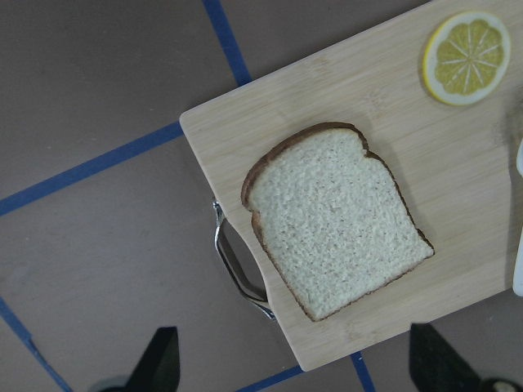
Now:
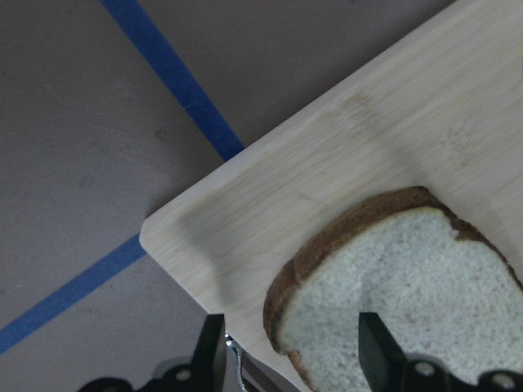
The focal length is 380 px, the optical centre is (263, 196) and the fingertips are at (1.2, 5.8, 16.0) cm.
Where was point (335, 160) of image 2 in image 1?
[302, 94]
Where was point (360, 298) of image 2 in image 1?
[303, 184]
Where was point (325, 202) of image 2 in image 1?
[293, 121]
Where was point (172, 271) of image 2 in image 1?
[193, 144]
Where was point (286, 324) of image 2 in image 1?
[255, 190]
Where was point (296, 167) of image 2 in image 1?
[279, 93]
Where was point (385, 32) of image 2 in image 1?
[344, 29]
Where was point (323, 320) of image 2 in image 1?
[278, 194]
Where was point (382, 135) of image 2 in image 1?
[332, 85]
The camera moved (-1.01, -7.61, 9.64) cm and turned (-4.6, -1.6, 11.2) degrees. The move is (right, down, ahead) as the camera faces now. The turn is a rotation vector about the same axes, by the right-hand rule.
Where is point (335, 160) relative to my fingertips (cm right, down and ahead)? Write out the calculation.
Match in image 1: (302, 94)
Lens distortion: small
With the camera's turn undone = (302, 94) rotated by (4.6, 1.6, -11.2) degrees = (290, 53)
Disparity in y = 53 − 160 = -107 px
Pixels from centre = 53 − 196 = -143 px
Depth = (focal length × move down − pixels from centre × move ahead) ÷ disparity = (380 × (-7.61) − (-143) × 9.64) ÷ (-107) = (-2891.8 − (-1378.52)) ÷ (-107) = -1513.28 ÷ (-107) = 14.1 cm
Right of the camera = (x − centre x) × depth ÷ focal length = (335 − 263) × 14.1 ÷ 380 = 2.7 cm
Down from the camera = (y − centre y) × depth ÷ focal length = (160 − 196) × 14.1 ÷ 380 = -1.3 cm
From the fingertips = (right, down, depth) − fingertips = (2.7, -1.3, 14.1) − (1.2, 5.8, 16.0) = (1.5, -7.1, -1.9) cm
Between the fingers? no
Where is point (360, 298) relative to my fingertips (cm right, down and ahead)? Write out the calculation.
Match in image 1: (303, 184)
Lens distortion: small
With the camera's turn undone = (303, 184) rotated by (4.6, 1.6, -11.2) degrees = (308, 145)
Disparity in y = 145 − 298 = -153 px
Pixels from centre = 145 − 196 = -51 px
Depth = (focal length × move down − pixels from centre × move ahead) ÷ disparity = (380 × (-7.61) − (-51) × 9.64) ÷ (-153) = (-2891.8 − (-491.64)) ÷ (-153) = -2400.16 ÷ (-153) = 15.7 cm
Right of the camera = (x − centre x) × depth ÷ focal length = (360 − 263) × 15.7 ÷ 380 = 4.0 cm
Down from the camera = (y − centre y) × depth ÷ focal length = (298 − 196) × 15.7 ÷ 380 = 4.2 cm
From the fingertips = (right, down, depth) − fingertips = (4.0, 4.2, 15.7) − (1.2, 5.8, 16.0) = (2.8, -1.6, -0.3) cm
Between the fingers? maybe
